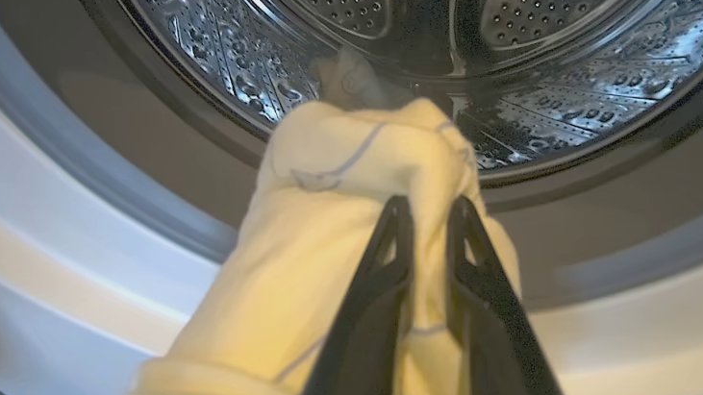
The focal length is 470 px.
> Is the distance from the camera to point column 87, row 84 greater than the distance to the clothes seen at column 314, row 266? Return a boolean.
true
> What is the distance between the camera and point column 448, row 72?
roughly 52.7 cm
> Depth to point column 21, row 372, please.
roughly 37.4 cm
